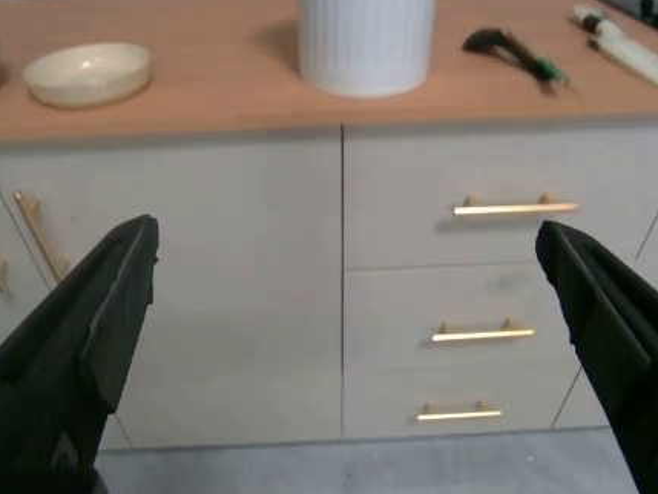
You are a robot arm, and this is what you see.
1. Estimate the real-world distance between the surface at (509, 356) and the surface at (272, 237). Measure in cm. Leave out the unit.
44.9
2. Estimate depth: the surface at (509, 356). Measure in cm. Leave out the unit.
80.3
3. distance from the surface at (3, 72) to the surface at (9, 34)? Measure in cm. Leave out the unit.
17.2
4. how far between the surface at (32, 143) and the surface at (368, 347)
Measure in cm. Leave out the unit.
51.2
5. What is the distance between the camera and the surface at (3, 72)? Measure in cm. Leave out the unit.
58.8
6. What's the distance to the surface at (416, 141) from the camera position? Measure in cm. Leave out the unit.
52.8
